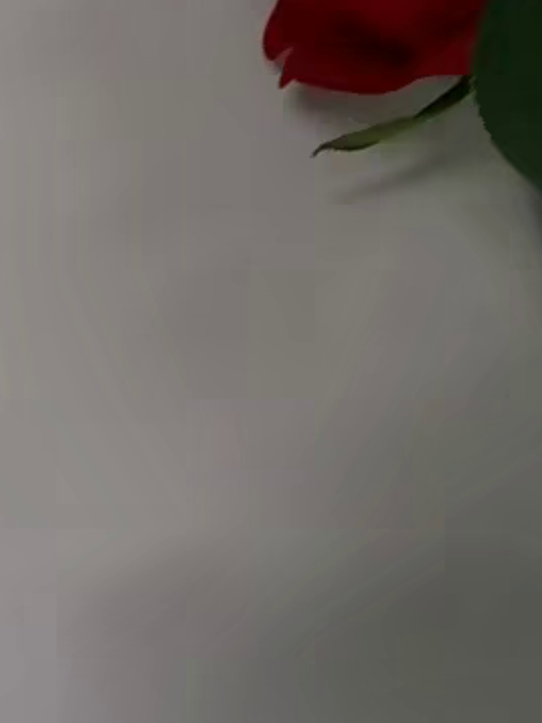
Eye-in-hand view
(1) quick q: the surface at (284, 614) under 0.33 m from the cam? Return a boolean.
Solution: True
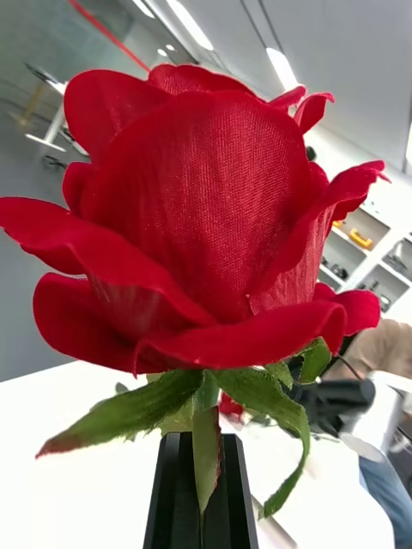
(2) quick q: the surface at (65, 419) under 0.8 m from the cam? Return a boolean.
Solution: True
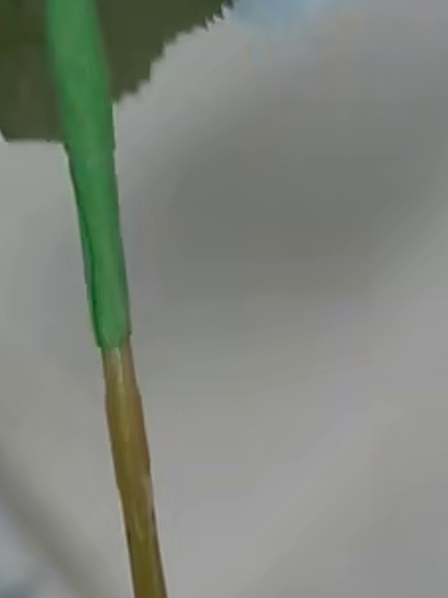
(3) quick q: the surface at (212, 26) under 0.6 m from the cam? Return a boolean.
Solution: True
